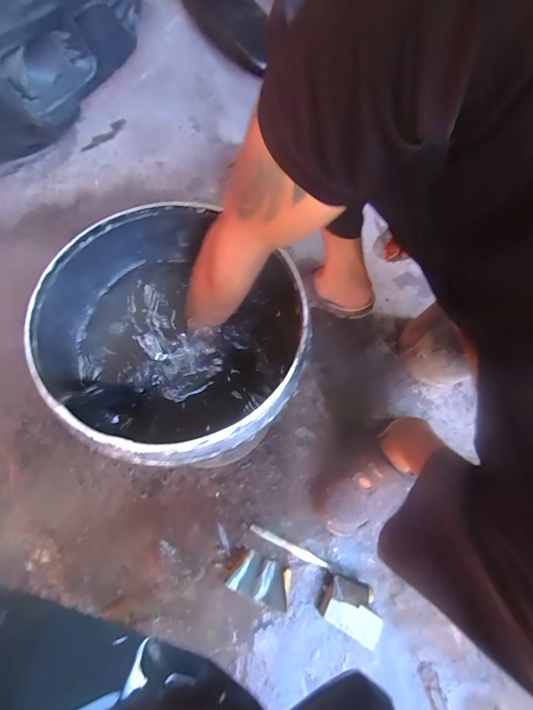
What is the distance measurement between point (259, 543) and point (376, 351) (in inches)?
18.22

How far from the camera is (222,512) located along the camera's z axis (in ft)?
2.051

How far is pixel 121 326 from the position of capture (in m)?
0.459

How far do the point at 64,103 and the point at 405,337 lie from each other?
3.501ft

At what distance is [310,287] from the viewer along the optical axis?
0.728 m

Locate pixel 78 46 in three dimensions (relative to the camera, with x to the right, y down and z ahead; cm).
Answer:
(-47.1, -77.3, 87.9)

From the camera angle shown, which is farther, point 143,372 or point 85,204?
point 85,204

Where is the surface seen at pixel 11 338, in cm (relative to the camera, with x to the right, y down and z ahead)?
(-54.5, -3.4, 72.4)

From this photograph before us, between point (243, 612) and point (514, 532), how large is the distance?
0.461 m

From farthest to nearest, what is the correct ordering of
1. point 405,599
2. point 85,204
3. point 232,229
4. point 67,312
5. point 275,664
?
point 85,204 → point 405,599 → point 275,664 → point 67,312 → point 232,229

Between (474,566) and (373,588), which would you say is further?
(373,588)

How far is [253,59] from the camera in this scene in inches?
40.05

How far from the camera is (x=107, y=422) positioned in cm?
43.4

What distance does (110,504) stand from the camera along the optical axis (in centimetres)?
62.3

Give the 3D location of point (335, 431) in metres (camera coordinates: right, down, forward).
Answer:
(0.139, 0.156, 0.689)

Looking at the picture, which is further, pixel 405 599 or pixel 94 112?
pixel 94 112

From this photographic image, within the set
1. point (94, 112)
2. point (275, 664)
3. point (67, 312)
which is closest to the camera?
point (67, 312)

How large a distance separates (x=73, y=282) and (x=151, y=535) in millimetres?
454

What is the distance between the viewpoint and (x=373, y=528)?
620 mm

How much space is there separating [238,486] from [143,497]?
0.585ft

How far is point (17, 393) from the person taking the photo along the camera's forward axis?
71.1 centimetres

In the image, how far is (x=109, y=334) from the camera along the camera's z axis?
46.0 centimetres

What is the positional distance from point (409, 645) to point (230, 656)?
303 mm
